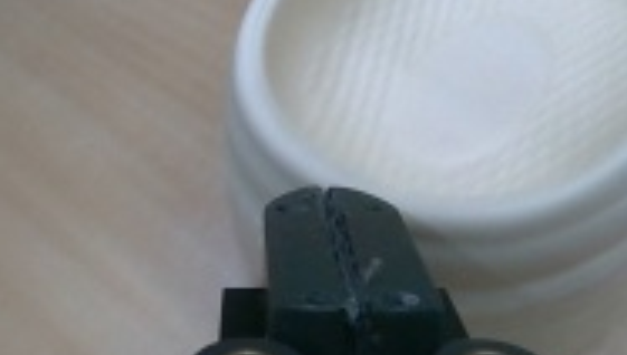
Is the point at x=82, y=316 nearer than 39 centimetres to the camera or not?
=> Yes.
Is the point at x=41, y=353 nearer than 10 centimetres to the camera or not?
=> No.
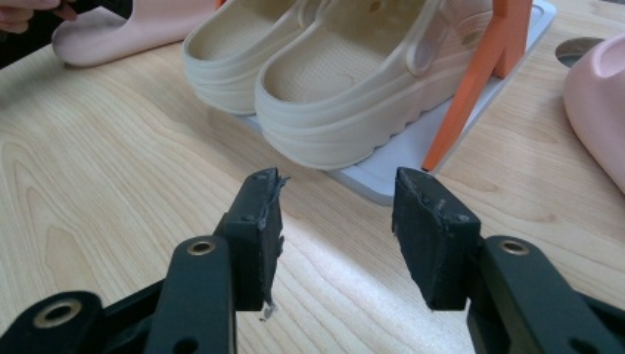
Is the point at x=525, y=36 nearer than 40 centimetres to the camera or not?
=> Yes.
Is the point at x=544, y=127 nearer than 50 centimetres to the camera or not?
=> Yes.
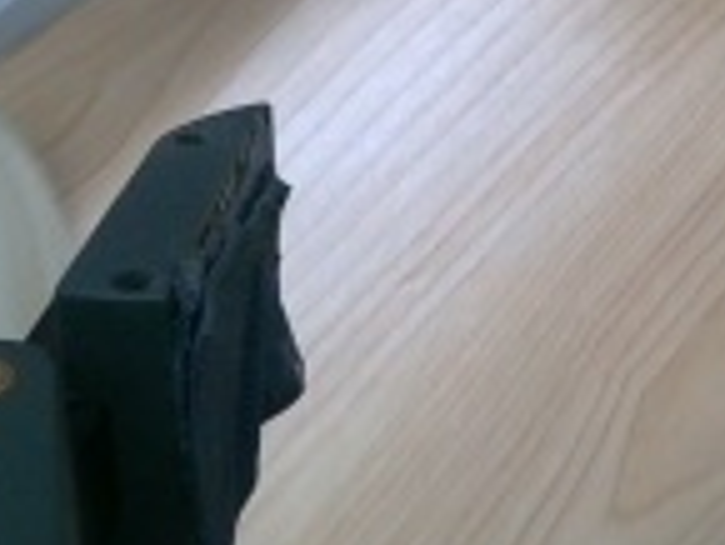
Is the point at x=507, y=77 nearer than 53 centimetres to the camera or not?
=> Yes.
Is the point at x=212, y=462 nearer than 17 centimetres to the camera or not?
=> Yes.
